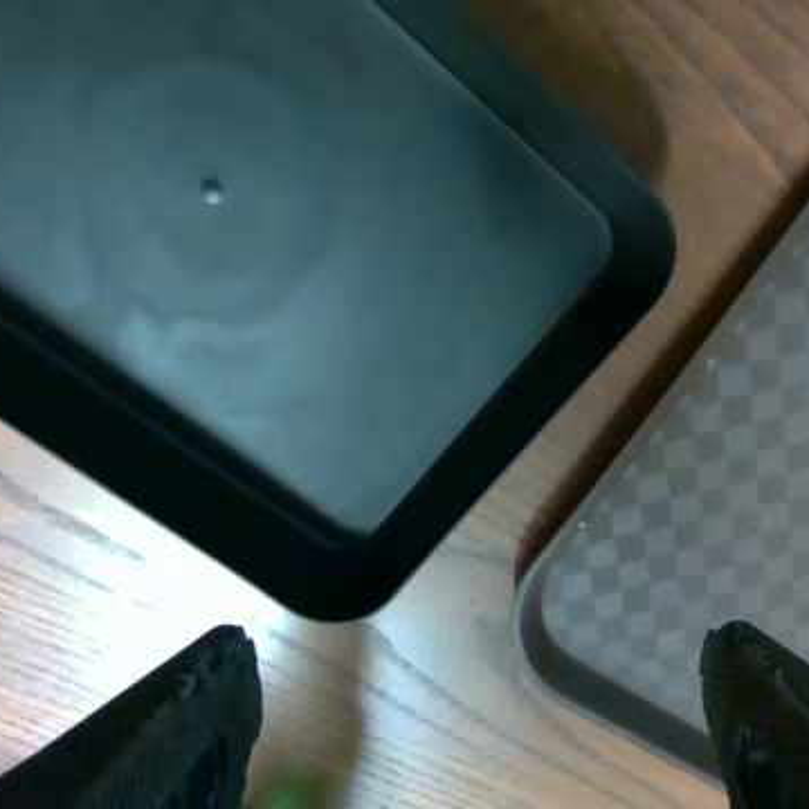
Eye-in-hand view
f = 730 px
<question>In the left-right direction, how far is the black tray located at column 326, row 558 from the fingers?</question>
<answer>Left by 6 cm</answer>
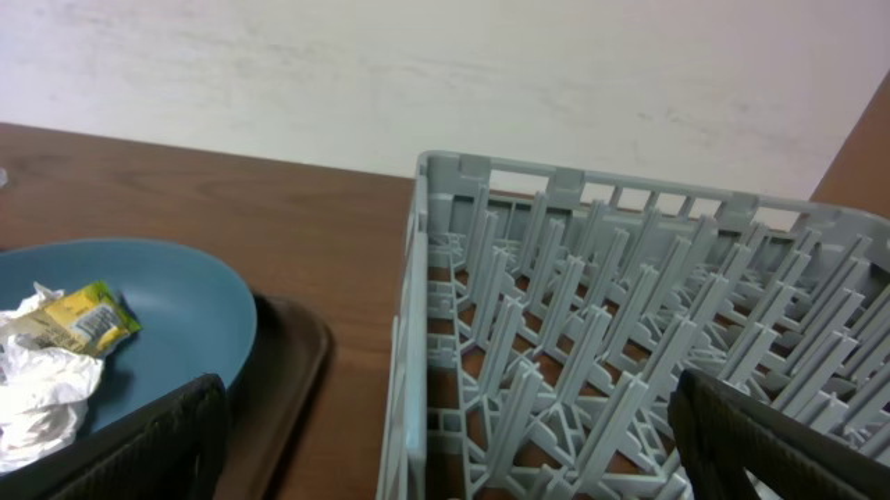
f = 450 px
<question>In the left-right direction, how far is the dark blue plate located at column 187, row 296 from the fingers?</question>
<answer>Left by 18 cm</answer>
